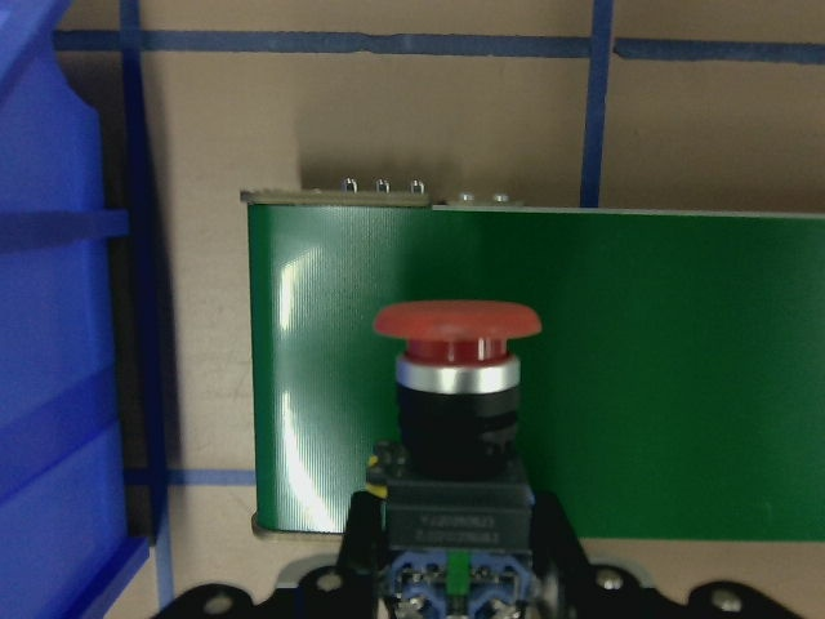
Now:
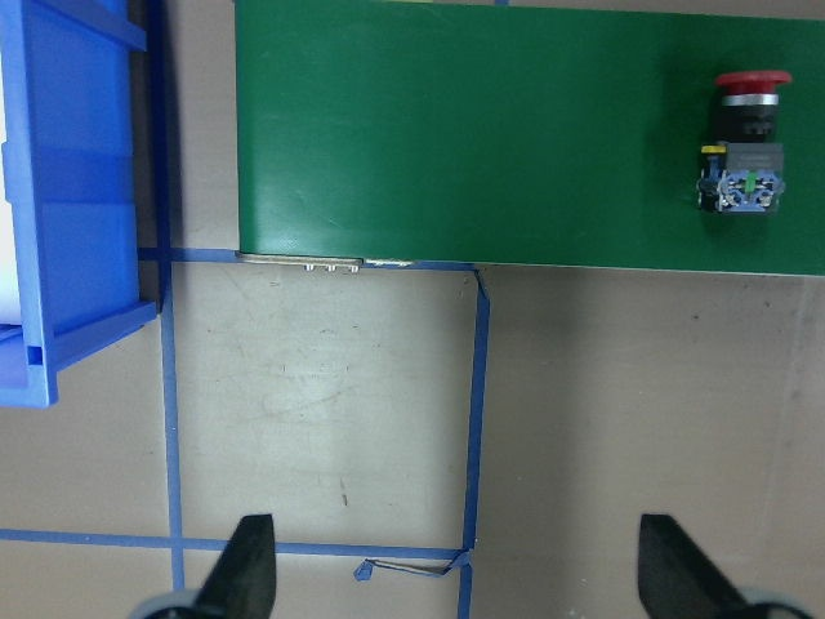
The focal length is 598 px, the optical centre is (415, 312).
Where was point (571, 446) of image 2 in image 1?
out of view
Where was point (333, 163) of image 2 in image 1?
[382, 412]
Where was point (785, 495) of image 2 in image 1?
out of view
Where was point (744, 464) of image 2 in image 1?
out of view
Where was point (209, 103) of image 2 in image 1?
[213, 295]
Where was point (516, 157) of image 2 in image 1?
[630, 403]
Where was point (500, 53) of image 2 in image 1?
[611, 270]
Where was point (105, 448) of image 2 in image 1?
out of view
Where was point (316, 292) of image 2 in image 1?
hidden
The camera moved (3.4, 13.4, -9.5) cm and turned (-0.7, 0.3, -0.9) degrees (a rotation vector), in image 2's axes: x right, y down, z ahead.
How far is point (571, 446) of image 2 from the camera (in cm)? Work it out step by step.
Same point in image 1: out of view, so can't triangulate
Depth by eye ≈ 47.4 cm
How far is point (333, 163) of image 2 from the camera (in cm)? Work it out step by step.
Same point in image 1: (382, 412)
Lens distortion: small
With the camera's turn undone = (382, 412) rotated by (0.7, -0.3, 0.9) degrees = (377, 404)
Disparity in y = 404 - 163 = 241 px
Pixels from centre = 404 - 312 = 92 px
Depth = (focal length × move down - pixels from centre × move ahead) / disparity = (598 × 13.4 - 92 × (-9.5)) / 241 = (8013.2 - (-874)) / 241 = 8887.2 / 241 = 36.9 cm
